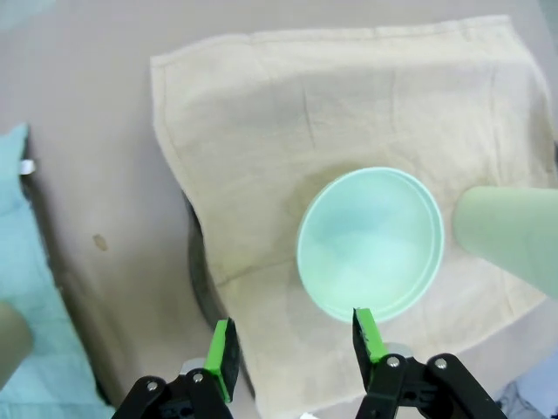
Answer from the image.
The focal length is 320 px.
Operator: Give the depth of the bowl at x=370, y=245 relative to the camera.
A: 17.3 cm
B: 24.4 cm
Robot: B
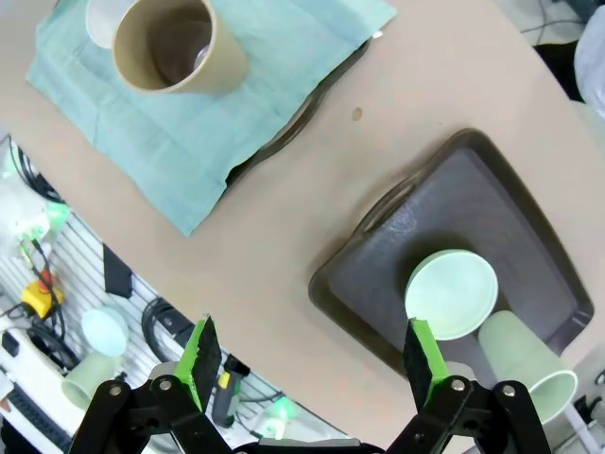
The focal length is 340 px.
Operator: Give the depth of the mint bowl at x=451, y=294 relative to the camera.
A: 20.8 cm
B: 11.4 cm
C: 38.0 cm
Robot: C
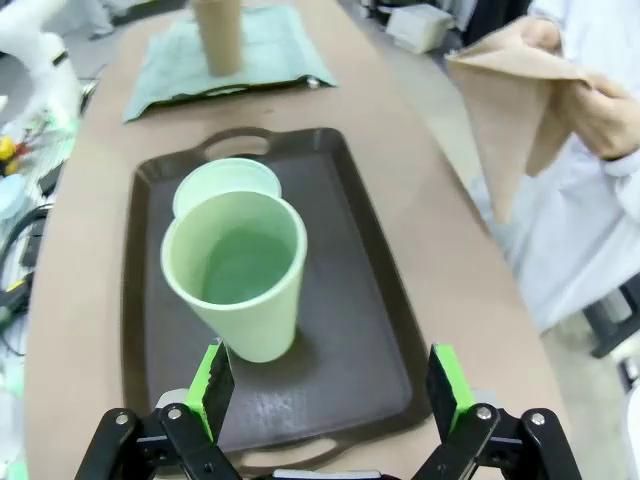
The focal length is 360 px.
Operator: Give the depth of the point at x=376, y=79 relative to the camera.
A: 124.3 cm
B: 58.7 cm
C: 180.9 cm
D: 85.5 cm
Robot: B
